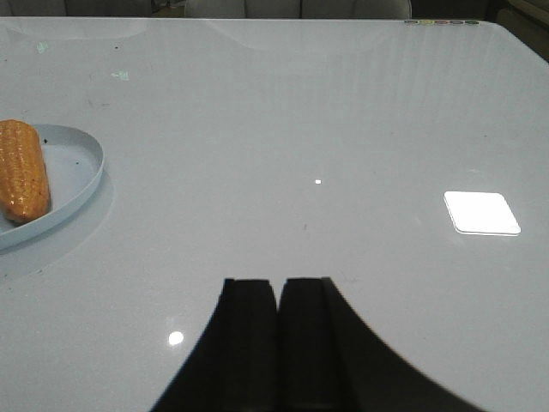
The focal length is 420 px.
the depth at point (360, 297)? Roughly is fine.
Answer:
0.29m
Which one is more in the foreground, point (340, 384) or point (169, 264)?
Answer:
Point (340, 384)
Pick the nearer of point (117, 314) and point (190, 219).
Answer:
Point (117, 314)
How far does the camera sit from point (98, 264)? Roughly is fine.
Answer:
0.31m
Tell me how far into the scene point (261, 233) sits, measured from the camera. Roughly is fine.
Answer:
0.34m
How far apart are point (261, 233) and point (340, 384) in real space, point to point? Roughly is fine.
Answer:
0.27m
